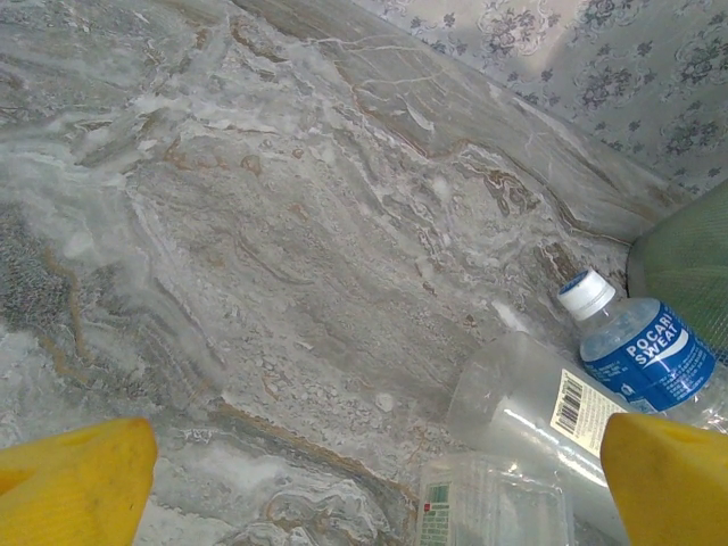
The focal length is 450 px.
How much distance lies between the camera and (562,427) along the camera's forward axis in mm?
210

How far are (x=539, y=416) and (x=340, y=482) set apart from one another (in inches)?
3.97

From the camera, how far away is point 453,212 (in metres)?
0.332

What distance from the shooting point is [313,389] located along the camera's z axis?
23.3 cm

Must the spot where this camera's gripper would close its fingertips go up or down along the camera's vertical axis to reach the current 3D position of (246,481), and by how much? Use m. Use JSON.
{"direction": "down", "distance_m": 0.060}

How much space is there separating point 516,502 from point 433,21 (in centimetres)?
42.8

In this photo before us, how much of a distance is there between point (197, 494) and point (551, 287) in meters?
0.269

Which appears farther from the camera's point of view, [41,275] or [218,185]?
[218,185]

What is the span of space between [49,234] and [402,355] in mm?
194

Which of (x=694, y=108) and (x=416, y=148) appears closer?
(x=416, y=148)

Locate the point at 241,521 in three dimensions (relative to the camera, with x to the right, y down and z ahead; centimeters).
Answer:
(-5.6, 10.9, 19.4)

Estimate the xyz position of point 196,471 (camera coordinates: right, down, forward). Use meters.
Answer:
(-0.077, 0.088, 0.196)

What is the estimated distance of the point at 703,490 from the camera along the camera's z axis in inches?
2.57

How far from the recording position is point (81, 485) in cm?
7.3

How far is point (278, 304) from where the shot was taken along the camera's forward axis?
247 mm

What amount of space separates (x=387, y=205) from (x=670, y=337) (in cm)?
19.3

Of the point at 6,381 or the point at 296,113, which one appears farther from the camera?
the point at 296,113

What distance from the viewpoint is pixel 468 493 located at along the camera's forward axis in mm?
185

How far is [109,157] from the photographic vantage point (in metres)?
0.249

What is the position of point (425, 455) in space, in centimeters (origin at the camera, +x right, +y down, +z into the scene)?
(3.0, 9.8, 23.9)

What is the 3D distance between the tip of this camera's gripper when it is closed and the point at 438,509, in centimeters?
12.1

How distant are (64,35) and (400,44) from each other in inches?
10.38

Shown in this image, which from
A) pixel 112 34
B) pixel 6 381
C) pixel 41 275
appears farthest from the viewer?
pixel 112 34

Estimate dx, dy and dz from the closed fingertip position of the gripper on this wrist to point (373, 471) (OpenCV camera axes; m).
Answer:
(0.001, 0.065, 0.132)

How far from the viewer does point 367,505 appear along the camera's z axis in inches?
8.52

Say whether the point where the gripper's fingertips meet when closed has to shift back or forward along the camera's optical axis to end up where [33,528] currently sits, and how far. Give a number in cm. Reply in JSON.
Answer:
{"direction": "back", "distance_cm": 3.0}

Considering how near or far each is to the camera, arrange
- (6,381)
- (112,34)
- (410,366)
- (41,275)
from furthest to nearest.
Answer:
(112,34) > (410,366) > (41,275) > (6,381)
